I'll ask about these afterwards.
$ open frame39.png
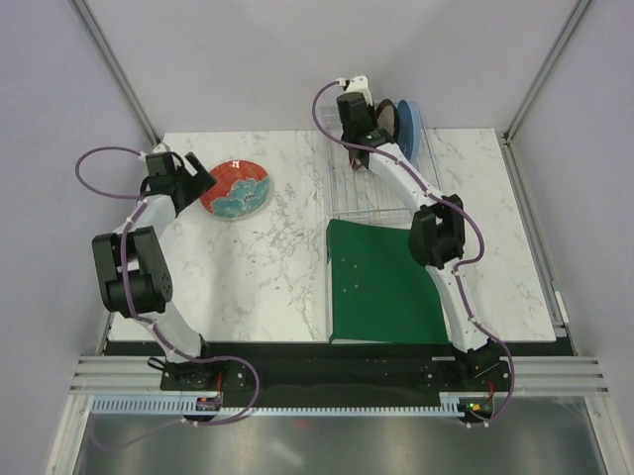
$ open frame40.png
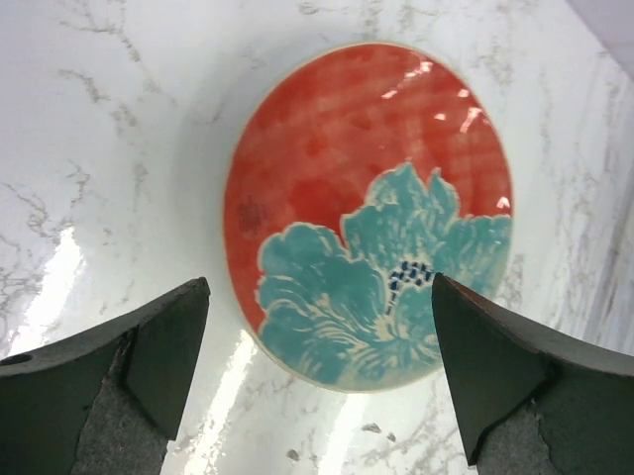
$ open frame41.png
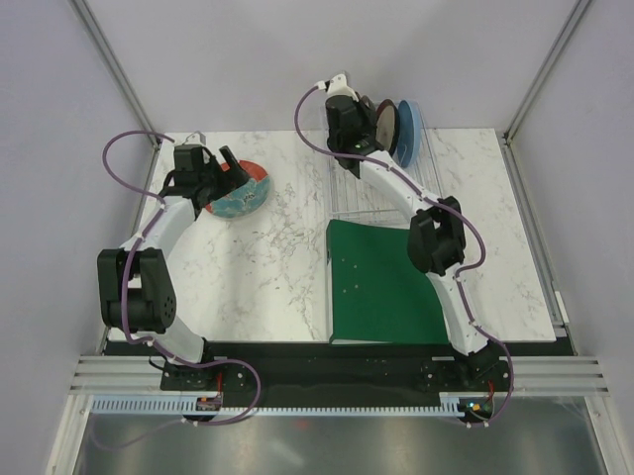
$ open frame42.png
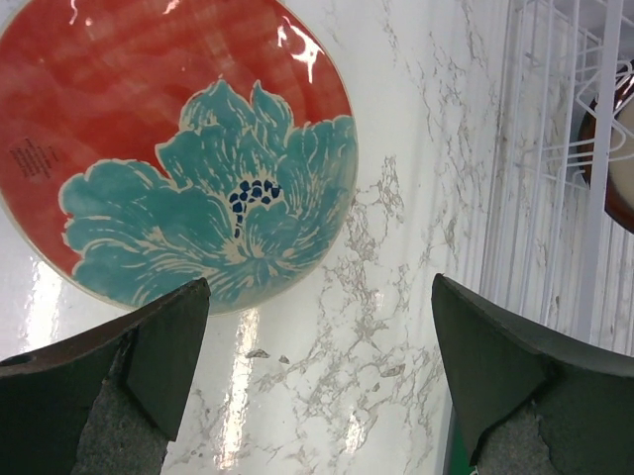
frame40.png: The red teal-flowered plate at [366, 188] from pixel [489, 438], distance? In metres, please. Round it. 0.17 m
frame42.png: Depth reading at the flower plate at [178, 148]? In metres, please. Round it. 0.24 m
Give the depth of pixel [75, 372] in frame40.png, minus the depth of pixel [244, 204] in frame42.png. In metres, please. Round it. -0.19 m
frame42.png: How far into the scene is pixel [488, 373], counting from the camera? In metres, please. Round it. 0.10 m
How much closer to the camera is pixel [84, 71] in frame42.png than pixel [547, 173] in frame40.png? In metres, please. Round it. 0.13 m
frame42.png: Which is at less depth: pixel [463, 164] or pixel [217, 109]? pixel [217, 109]
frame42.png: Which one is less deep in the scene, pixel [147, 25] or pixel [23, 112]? pixel [23, 112]
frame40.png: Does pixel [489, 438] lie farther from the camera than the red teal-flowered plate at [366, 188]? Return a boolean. false
